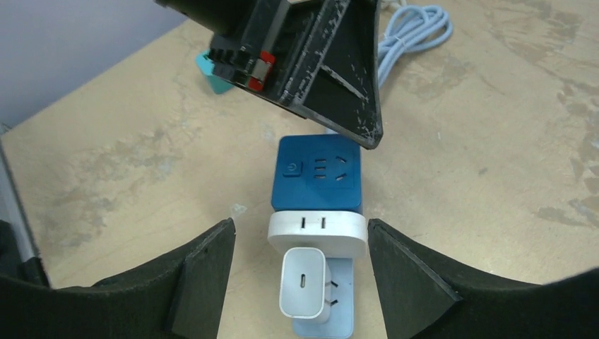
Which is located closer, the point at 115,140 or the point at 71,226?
the point at 71,226

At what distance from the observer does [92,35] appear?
0.439 meters

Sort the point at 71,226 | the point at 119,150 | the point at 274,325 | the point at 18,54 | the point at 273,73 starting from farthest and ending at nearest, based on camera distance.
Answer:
1. the point at 18,54
2. the point at 119,150
3. the point at 71,226
4. the point at 274,325
5. the point at 273,73

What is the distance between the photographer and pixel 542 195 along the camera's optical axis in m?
0.260

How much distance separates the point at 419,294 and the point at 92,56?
54.6 centimetres

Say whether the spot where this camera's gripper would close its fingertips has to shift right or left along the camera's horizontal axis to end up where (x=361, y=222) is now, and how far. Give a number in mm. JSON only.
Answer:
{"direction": "right", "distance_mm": 37}

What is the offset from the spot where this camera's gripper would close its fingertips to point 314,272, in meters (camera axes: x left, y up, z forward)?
(-0.008, -0.035, 0.041)

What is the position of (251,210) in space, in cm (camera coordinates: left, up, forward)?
(5.3, -3.5, 29.8)

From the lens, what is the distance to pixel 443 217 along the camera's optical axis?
0.867ft

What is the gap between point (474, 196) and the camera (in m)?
0.270

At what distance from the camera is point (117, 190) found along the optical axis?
0.336 metres

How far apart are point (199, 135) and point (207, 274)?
11.01 inches

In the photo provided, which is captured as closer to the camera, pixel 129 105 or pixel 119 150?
pixel 119 150

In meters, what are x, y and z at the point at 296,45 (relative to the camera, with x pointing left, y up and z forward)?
(0.004, 0.059, 0.140)

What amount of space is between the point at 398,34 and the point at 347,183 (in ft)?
0.839

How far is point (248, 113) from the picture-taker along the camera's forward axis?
1.190 feet

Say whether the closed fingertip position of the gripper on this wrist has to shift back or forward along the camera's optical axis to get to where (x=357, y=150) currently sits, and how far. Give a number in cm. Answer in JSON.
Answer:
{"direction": "forward", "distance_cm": 6.2}

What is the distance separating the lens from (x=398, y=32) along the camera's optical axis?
37.1cm

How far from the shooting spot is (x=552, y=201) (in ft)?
0.841

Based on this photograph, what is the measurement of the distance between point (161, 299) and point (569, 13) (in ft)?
1.662

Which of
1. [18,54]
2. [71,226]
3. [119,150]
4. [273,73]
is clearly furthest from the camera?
[18,54]

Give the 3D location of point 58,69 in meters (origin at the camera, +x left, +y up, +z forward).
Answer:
(0.355, 0.151, 0.437)

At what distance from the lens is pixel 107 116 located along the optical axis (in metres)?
0.401

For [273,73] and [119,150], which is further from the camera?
[119,150]

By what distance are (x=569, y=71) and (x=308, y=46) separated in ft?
1.117

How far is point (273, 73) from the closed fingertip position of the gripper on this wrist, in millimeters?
77

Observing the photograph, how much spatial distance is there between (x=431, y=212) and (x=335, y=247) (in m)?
0.114
